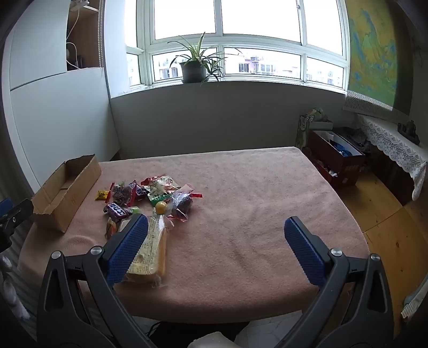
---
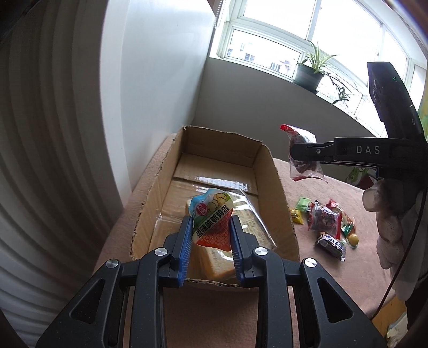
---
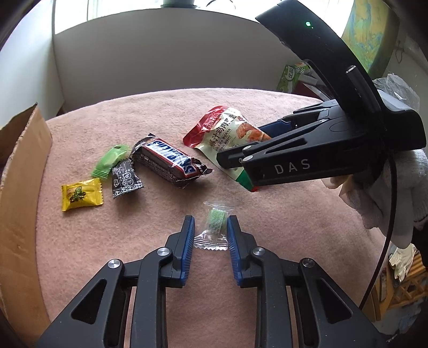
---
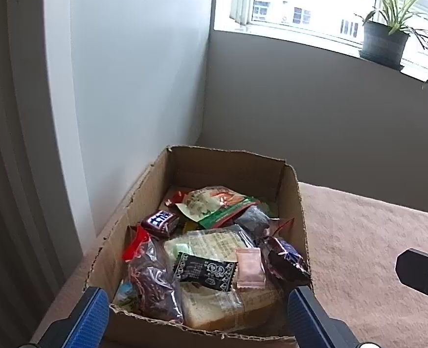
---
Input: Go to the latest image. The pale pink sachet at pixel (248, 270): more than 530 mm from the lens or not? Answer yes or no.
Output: no
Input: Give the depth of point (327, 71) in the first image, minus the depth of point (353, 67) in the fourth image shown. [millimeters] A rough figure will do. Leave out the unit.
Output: 561
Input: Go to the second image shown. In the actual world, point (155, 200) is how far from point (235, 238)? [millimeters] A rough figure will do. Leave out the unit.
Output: 124
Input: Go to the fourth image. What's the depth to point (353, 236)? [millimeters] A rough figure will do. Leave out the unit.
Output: 366
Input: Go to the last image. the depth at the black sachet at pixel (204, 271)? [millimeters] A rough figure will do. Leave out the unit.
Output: 228
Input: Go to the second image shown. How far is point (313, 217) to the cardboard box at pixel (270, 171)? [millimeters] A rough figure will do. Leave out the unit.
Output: 121
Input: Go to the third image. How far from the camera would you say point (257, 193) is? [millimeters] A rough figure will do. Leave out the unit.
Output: 154
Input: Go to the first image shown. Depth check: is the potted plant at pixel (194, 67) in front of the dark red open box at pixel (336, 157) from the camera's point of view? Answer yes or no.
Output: no
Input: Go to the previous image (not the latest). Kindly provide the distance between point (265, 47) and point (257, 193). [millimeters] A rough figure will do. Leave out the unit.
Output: 797
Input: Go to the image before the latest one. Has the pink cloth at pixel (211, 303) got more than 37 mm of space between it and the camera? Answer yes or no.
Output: yes
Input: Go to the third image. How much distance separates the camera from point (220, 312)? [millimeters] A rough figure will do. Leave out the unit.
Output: 87
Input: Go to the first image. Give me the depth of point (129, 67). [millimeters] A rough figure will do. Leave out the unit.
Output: 1031
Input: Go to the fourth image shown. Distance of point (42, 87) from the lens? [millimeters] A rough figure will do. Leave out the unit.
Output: 199
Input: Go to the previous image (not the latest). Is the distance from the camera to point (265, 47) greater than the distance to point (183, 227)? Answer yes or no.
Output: yes
